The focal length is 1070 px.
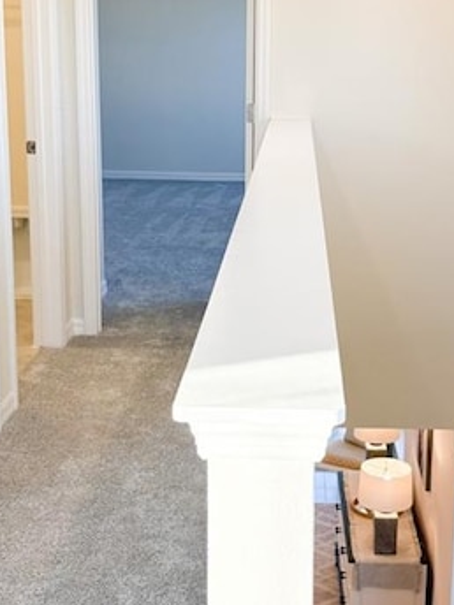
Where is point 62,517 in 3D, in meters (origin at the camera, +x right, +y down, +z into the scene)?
(-0.50, 0.66, 3.29)

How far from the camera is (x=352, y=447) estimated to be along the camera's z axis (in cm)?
874

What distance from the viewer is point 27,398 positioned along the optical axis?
4.32 metres

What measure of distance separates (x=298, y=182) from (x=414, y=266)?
2.39 meters

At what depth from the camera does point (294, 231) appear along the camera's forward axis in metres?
2.07

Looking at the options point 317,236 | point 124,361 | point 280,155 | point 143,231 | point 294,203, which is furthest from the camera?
point 143,231

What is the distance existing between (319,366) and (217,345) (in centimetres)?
15

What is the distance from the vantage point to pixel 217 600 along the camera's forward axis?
1285mm

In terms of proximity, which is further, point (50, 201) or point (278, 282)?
point (50, 201)

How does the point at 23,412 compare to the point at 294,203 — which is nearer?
the point at 294,203

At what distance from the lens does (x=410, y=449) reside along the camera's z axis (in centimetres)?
871

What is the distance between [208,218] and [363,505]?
2.63 metres

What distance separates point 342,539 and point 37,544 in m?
5.47

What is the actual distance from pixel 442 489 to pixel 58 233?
345 cm

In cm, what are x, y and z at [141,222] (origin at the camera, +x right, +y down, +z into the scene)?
(-66, -62, 837)

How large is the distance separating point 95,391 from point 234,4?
6835 millimetres

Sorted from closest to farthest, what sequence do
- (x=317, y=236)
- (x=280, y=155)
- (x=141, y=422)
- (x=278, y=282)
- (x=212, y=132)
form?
(x=278, y=282), (x=317, y=236), (x=280, y=155), (x=141, y=422), (x=212, y=132)

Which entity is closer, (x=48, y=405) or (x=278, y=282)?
(x=278, y=282)

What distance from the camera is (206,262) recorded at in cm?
684

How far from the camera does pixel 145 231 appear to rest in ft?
26.2

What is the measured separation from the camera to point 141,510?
3344mm

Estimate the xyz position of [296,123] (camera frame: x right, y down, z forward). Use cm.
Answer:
(31, -79, 469)

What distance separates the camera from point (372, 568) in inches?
282
